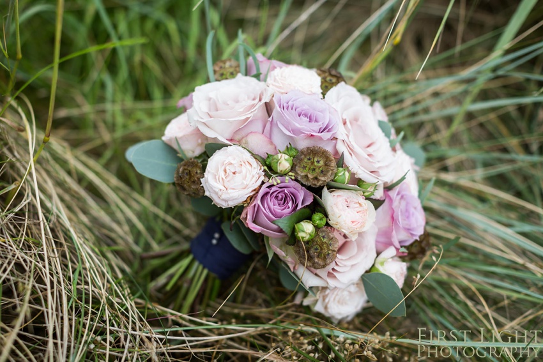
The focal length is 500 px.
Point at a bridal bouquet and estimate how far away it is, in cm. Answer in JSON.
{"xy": [295, 182], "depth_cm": 41.3}
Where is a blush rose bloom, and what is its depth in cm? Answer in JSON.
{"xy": [361, 136], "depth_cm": 43.8}
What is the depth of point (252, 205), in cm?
41.4
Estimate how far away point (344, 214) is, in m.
0.402
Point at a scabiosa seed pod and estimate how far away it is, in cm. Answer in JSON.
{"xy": [314, 166], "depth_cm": 40.1}
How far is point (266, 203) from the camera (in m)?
0.409
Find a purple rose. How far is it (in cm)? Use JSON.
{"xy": [303, 122], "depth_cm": 40.6}
